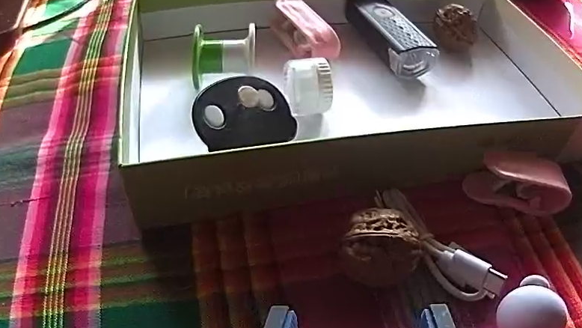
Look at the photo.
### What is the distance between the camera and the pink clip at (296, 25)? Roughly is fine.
Depth: 0.24 m.

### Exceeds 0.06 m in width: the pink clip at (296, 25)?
No

